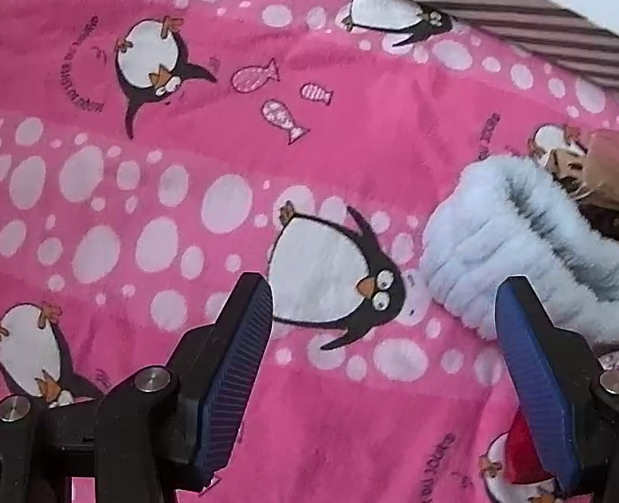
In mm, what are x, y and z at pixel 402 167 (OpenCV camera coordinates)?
(37, -33, 191)

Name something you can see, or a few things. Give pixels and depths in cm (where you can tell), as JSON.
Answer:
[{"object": "pink penguin blanket", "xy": [133, 160], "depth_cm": 18.6}, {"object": "pale blue fluffy band", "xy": [537, 252]}]

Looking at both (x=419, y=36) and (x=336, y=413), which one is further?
(x=419, y=36)

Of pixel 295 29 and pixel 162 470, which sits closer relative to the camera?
pixel 162 470

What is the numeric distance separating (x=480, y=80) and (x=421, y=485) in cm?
17.2

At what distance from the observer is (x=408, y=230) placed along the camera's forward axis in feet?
0.606

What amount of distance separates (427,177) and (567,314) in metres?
0.082

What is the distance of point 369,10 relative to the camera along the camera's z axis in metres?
0.209

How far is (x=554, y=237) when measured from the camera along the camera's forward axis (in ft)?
0.480

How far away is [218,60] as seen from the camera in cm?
20.0

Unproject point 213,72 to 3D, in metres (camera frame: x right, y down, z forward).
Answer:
(-0.043, -0.074, 0.198)

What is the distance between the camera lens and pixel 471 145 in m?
0.195

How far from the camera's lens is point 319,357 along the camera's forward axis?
6.78 inches

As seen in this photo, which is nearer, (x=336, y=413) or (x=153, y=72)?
(x=336, y=413)

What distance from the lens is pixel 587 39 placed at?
0.182 metres

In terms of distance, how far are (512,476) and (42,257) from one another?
0.631ft

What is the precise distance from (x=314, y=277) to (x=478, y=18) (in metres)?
0.143

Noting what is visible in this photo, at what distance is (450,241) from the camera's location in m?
0.154
